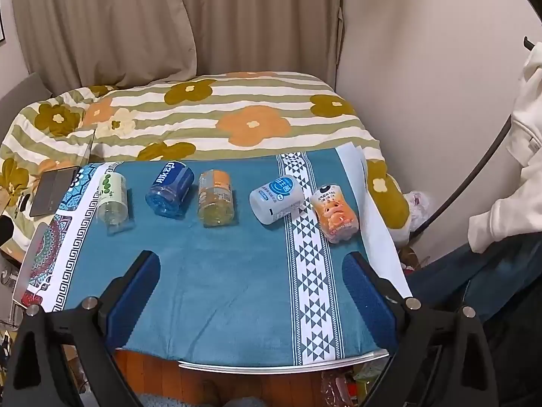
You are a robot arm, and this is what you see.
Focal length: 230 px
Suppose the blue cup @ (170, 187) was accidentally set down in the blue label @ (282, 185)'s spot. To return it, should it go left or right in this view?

left

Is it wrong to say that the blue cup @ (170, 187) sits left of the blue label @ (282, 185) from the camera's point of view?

no

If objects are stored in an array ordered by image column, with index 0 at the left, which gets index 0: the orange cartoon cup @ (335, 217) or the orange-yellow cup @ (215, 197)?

the orange-yellow cup

